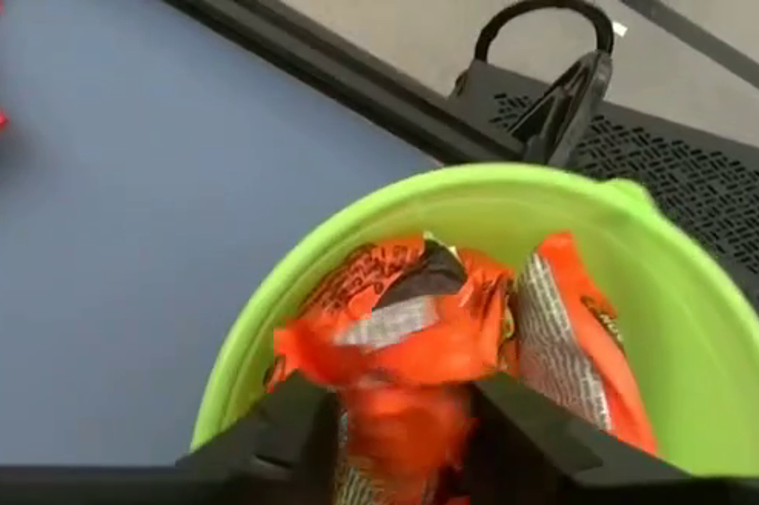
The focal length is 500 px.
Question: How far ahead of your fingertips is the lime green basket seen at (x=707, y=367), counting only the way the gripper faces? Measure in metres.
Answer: 0.02 meters

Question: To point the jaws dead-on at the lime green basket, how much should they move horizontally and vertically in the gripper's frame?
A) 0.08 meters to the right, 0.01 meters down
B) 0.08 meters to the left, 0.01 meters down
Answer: A)

